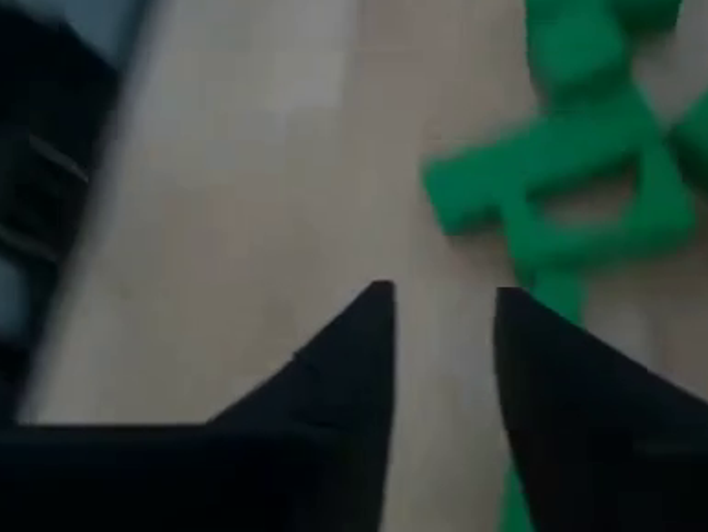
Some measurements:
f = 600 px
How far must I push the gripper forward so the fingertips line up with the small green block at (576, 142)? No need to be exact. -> approx. 12 centimeters
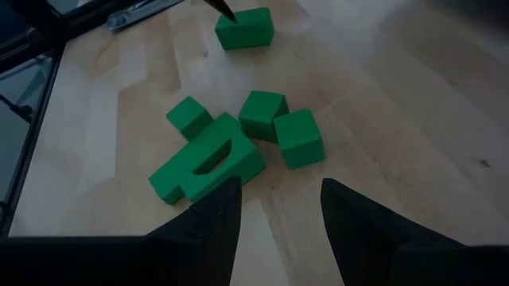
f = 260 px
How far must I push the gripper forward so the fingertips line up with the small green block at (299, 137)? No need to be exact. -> approx. 8 centimeters
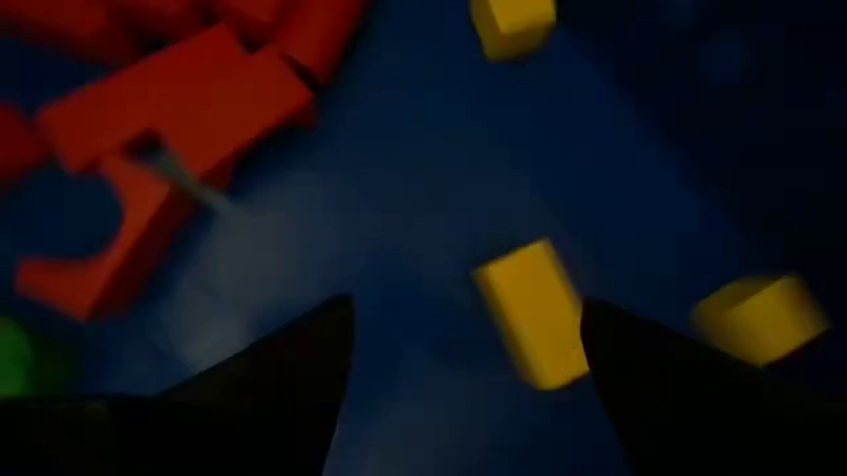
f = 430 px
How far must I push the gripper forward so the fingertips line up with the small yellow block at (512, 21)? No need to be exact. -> approx. 12 centimeters
